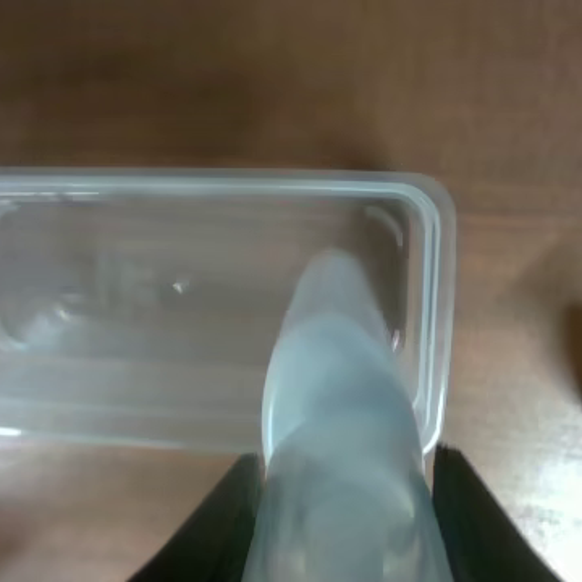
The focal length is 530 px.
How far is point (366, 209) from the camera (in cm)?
32.7
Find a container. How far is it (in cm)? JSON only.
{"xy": [75, 293], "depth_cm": 35.6}
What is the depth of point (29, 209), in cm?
34.9
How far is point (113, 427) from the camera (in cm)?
37.2
